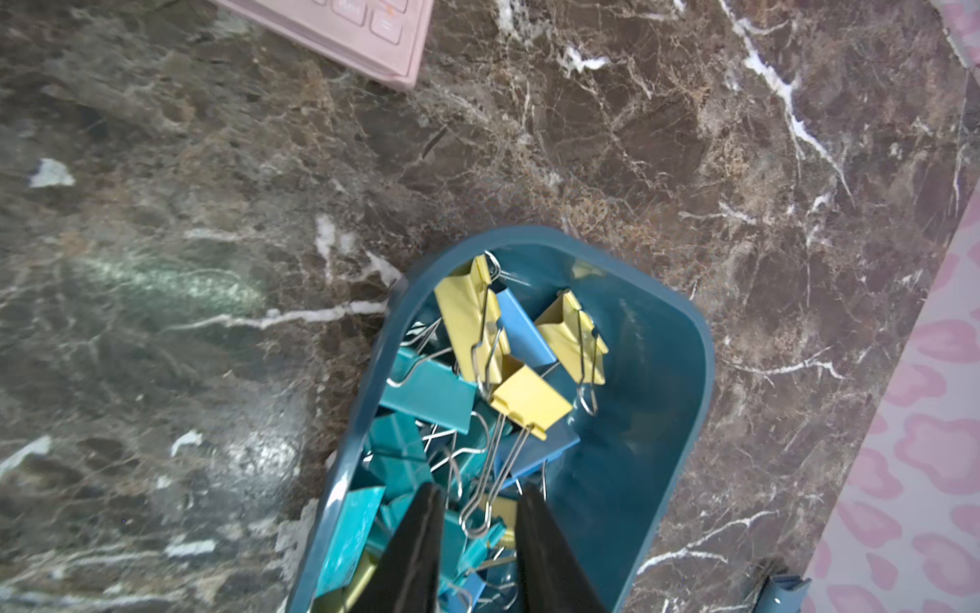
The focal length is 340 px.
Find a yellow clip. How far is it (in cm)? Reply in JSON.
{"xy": [563, 324], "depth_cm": 18.0}
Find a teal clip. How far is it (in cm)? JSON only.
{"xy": [426, 392], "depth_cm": 15.6}
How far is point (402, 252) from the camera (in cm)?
16.1
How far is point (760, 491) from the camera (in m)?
0.354
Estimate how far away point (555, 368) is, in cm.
18.9
